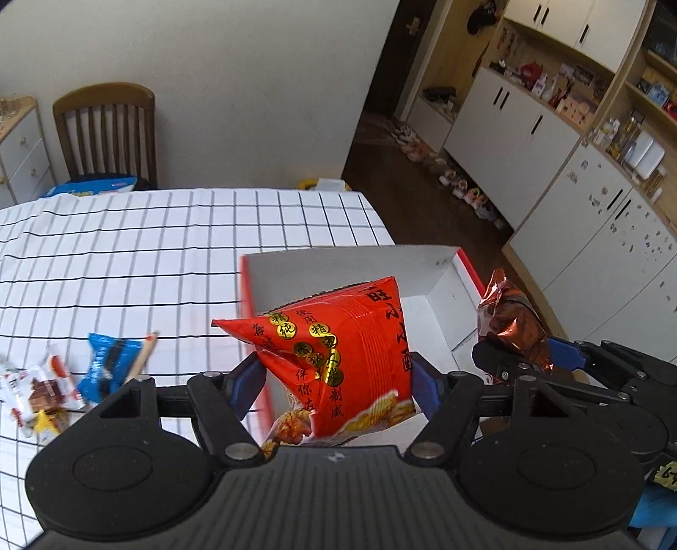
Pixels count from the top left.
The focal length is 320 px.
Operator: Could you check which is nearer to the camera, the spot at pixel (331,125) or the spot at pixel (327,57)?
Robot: The spot at pixel (327,57)
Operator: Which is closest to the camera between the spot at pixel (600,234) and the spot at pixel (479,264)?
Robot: The spot at pixel (600,234)
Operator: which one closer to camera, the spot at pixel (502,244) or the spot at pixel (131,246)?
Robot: The spot at pixel (131,246)
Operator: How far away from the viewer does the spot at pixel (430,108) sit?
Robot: 90.3 inches
